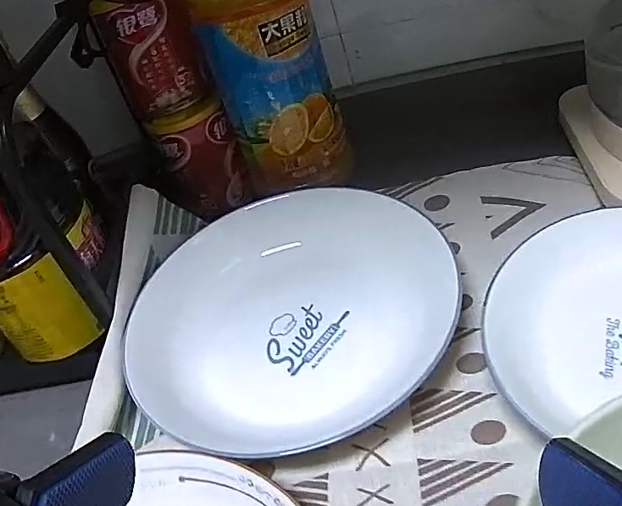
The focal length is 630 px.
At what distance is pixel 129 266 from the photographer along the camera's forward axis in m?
0.403

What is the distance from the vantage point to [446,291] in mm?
342

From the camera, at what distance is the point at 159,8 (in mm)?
413

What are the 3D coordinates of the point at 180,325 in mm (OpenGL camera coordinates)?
(-84, -46, -398)

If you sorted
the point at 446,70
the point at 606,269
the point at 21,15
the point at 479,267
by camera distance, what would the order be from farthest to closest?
the point at 446,70
the point at 21,15
the point at 479,267
the point at 606,269

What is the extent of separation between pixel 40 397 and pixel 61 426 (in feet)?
0.125

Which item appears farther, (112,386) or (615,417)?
(112,386)

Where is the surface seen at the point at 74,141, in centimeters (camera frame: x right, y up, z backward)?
(-17.7, 8.5, -44.6)

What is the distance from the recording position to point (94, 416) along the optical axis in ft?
1.162

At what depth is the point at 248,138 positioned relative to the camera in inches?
17.69

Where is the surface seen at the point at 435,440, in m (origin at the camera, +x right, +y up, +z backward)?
(0.065, -0.097, -0.313)

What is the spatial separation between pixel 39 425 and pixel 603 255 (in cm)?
38.7

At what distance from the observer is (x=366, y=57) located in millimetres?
505

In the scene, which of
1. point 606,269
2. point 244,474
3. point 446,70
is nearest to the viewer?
point 244,474

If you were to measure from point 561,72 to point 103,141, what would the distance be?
0.388m

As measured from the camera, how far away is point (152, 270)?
16.58 inches

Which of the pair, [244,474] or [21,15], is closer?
[244,474]

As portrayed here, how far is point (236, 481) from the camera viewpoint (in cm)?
29.5

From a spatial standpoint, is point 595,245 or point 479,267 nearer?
point 595,245

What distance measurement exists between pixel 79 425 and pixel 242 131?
233 mm

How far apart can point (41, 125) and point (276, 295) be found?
8.23 inches

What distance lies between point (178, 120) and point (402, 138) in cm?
17.8

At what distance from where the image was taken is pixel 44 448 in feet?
1.257
